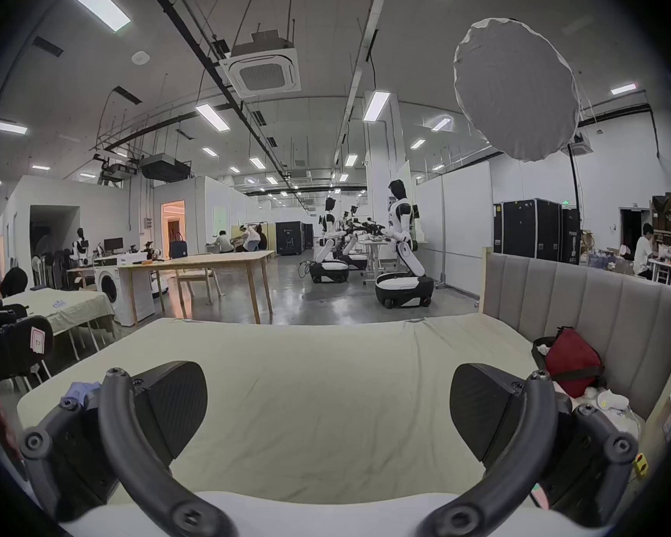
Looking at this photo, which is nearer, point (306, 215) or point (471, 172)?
point (471, 172)

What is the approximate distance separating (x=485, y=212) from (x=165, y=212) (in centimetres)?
886.9

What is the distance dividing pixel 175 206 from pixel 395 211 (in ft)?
24.048

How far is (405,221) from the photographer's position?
7.730 feet

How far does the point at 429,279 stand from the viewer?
2.508 meters

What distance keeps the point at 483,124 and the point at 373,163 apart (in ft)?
16.693

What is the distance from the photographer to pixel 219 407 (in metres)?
0.485

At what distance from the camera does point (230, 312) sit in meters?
2.569

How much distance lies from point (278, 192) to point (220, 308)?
6103 millimetres

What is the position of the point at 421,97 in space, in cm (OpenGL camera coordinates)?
(260.3, 504.3, -485.0)

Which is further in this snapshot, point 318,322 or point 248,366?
point 318,322

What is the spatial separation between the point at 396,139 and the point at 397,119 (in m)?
0.690

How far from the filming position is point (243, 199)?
770.7 centimetres

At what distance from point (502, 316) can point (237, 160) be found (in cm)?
922.1

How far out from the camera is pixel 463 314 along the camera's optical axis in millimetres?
2171

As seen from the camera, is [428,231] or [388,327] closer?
[388,327]

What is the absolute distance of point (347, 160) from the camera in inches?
269.77

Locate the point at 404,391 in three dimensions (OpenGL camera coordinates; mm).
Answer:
(209, -371, -574)

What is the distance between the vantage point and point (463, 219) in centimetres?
268.4

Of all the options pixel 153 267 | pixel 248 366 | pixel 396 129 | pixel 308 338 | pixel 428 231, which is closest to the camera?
pixel 248 366

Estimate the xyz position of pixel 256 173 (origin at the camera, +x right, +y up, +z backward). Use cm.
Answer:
(-313.2, 374.9, -774.9)

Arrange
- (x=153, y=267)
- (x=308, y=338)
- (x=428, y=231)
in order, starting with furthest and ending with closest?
(x=428, y=231), (x=153, y=267), (x=308, y=338)

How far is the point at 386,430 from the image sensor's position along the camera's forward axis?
1.414 ft
